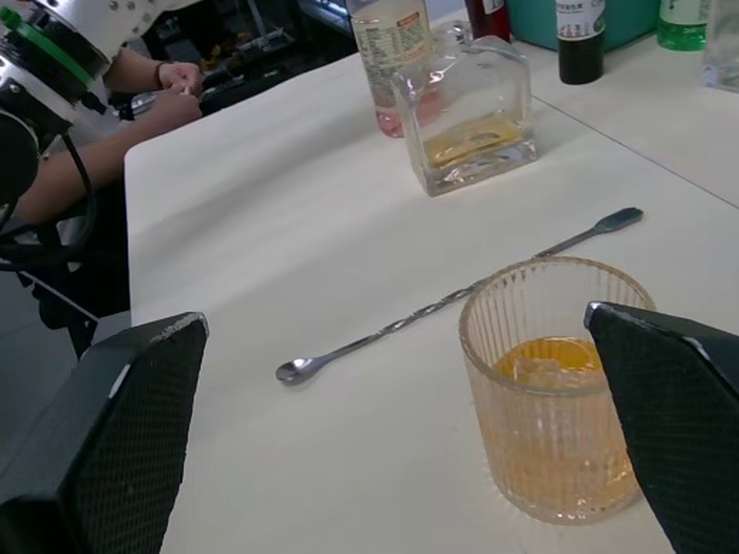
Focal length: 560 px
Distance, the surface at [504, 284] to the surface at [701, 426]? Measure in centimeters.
It's about 15.7 cm.
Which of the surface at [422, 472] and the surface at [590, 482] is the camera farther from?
The surface at [422, 472], by depth.
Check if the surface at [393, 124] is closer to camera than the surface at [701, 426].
nope
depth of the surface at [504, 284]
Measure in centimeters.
22.8 cm.
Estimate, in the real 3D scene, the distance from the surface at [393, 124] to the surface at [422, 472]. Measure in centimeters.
I get 33.3 cm.
